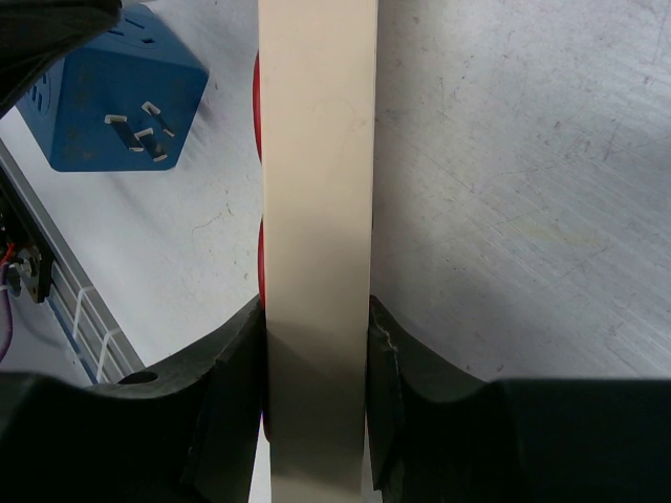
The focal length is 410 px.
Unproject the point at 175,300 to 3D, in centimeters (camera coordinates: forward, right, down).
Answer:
(24.6, -9.6, 2.6)

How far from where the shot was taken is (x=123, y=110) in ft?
0.581

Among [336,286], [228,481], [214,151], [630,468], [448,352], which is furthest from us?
[214,151]

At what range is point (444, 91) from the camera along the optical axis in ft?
0.407

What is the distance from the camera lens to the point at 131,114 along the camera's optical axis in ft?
0.592

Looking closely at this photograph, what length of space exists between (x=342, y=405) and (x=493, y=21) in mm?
116

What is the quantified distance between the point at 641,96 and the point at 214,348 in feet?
0.377

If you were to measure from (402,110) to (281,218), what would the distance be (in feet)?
0.195

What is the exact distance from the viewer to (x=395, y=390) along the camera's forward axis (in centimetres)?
7.0

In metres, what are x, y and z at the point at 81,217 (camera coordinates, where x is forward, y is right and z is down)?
(0.315, -0.197, -0.031)

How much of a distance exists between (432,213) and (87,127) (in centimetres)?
14.8

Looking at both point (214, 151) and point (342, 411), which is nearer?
point (342, 411)

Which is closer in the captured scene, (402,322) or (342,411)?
(342,411)

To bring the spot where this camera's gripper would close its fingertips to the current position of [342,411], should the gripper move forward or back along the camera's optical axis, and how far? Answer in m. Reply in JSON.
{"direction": "back", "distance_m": 0.030}

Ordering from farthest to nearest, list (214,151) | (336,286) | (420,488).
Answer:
(214,151) > (336,286) > (420,488)

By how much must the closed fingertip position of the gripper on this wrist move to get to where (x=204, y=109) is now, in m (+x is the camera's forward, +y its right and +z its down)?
(0.048, -0.057, -0.088)

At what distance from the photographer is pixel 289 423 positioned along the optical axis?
4.75 inches

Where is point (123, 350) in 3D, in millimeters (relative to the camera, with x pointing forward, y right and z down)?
(311, -162, 71)

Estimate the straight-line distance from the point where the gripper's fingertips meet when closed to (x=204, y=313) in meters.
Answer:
0.105

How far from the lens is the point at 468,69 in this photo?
119mm

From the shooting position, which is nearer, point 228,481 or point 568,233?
point 228,481

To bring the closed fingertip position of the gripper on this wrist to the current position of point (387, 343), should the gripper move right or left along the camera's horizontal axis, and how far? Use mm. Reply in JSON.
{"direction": "right", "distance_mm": 18}

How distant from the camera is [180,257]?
23.4 cm

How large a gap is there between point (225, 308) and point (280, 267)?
0.117 meters

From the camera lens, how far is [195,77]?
18.8cm

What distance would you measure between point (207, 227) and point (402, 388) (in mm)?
168

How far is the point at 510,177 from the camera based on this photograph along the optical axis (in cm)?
11.7
